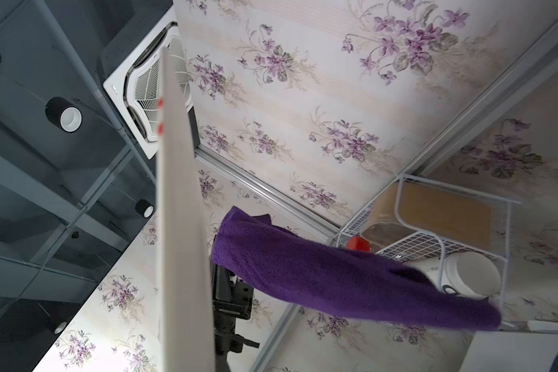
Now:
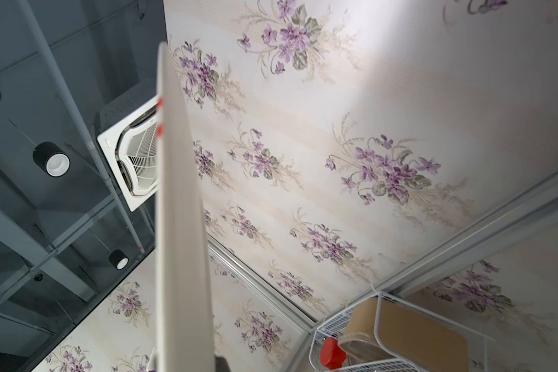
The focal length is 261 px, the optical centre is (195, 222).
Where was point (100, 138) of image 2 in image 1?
[105, 84]
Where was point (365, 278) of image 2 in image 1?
[388, 170]
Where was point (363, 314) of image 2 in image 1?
[384, 199]
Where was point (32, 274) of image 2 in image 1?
[69, 232]
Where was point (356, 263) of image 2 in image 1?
[378, 156]
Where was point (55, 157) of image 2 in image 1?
[67, 111]
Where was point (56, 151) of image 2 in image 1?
[66, 106]
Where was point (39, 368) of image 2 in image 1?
[93, 295]
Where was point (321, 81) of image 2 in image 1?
out of view
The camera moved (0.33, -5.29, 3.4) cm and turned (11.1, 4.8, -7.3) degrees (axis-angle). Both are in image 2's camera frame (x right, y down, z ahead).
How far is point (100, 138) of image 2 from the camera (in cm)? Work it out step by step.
In image 1: (105, 84)
Lens distortion: small, but non-square pixels can throw off triangulation
Depth by eye ≈ 192.9 cm
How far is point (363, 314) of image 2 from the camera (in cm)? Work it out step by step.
In image 1: (384, 199)
Lens distortion: small, but non-square pixels can throw off triangulation
Depth by eye ≈ 45.2 cm
